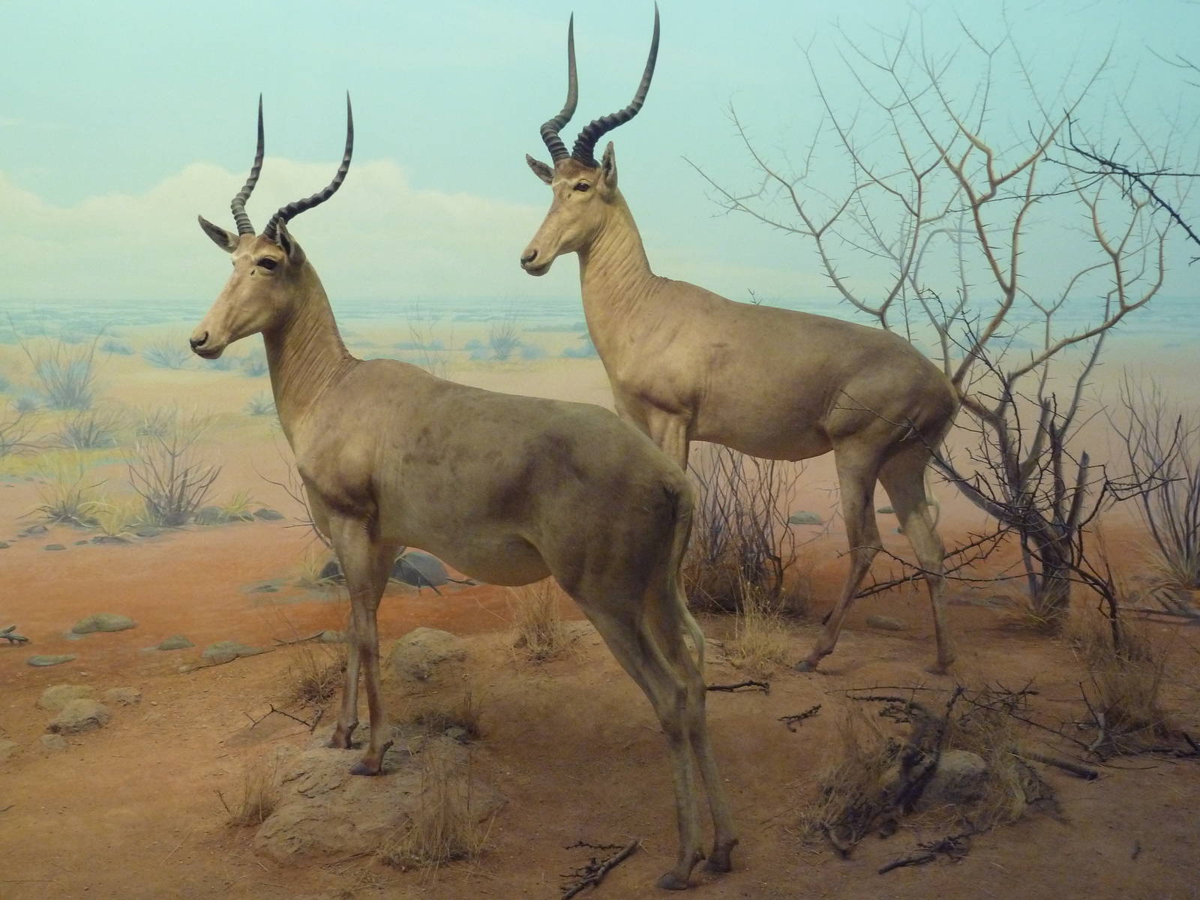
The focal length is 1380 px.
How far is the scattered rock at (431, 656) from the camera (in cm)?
445.0
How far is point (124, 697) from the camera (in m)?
4.059
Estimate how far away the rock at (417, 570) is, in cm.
535.0
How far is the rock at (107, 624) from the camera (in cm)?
485.0
